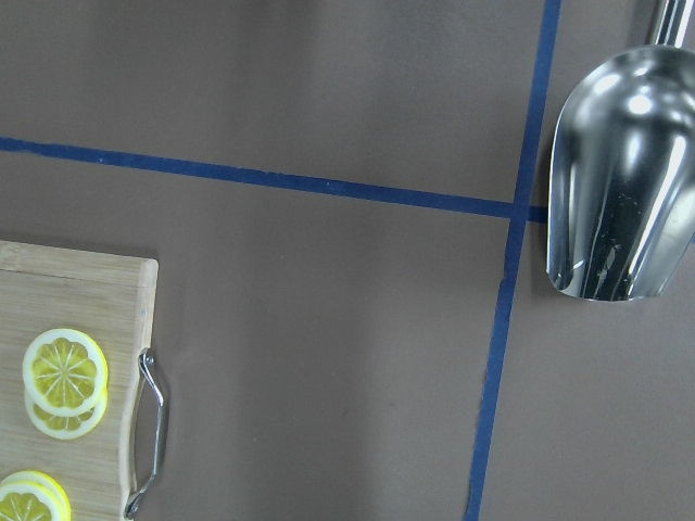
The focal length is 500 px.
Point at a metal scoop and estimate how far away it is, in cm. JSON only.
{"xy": [620, 185], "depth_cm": 29.1}
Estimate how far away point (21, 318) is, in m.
0.34
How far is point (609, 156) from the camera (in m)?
0.29
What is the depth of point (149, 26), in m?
0.34
